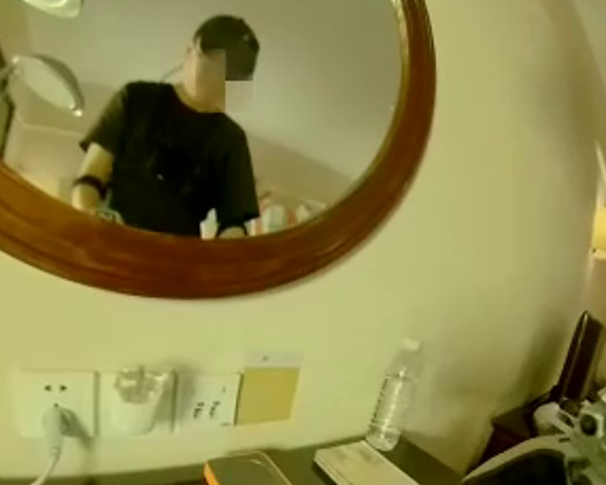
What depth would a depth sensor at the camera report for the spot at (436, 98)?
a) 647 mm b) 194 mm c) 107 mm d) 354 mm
a)
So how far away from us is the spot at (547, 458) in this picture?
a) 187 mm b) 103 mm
a)
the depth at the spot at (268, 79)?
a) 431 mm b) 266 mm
a)
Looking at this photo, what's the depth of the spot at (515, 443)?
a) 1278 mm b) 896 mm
b)
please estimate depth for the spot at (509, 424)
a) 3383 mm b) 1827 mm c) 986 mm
c)
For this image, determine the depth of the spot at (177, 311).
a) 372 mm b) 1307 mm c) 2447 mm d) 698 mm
a)
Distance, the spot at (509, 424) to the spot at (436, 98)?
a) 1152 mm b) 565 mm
a)
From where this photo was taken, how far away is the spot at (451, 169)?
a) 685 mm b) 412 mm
a)
